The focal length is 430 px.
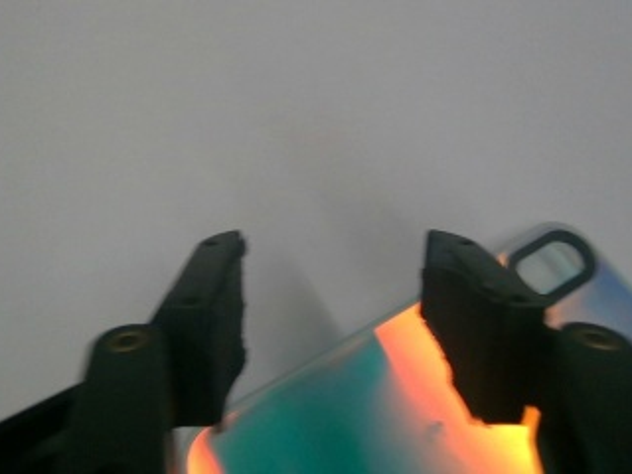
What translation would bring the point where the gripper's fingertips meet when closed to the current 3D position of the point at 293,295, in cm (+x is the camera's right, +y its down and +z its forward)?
(-1.1, 1.3, 3.3)

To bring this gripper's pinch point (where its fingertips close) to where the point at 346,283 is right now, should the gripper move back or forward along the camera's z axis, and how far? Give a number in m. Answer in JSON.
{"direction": "forward", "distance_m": 0.036}

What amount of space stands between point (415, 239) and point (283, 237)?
0.155 ft

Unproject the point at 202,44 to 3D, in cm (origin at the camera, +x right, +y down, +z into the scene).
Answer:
(-4.9, -8.3, 18.1)

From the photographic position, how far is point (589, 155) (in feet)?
0.56

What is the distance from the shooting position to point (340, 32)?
18.8 cm

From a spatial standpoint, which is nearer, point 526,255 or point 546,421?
point 546,421

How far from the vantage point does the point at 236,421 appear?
0.13 metres

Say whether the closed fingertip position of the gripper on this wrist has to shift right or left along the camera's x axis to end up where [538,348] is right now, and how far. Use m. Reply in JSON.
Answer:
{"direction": "right", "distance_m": 0.033}

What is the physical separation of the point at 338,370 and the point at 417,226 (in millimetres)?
58

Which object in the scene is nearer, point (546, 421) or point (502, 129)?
point (546, 421)

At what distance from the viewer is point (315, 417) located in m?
0.13

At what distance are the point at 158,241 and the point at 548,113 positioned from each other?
161mm

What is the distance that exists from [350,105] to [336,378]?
4.14 inches

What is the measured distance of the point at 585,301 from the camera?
0.491ft

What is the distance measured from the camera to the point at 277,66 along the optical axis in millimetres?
179

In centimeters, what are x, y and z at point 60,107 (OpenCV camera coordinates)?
(-10.3, -5.2, 16.6)

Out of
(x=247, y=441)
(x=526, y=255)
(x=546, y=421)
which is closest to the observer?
(x=546, y=421)

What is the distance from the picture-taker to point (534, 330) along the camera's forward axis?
0.234 feet

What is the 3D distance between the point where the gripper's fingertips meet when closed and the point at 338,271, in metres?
0.04

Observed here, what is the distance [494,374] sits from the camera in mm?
74

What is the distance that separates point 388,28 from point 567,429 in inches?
6.97

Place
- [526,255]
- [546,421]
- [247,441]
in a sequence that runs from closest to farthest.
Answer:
[546,421], [247,441], [526,255]

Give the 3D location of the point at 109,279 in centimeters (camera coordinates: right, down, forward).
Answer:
(-7.1, 1.5, 14.4)

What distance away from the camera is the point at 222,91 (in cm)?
17.3

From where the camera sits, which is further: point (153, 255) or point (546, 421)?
point (153, 255)

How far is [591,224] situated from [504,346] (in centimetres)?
11.5
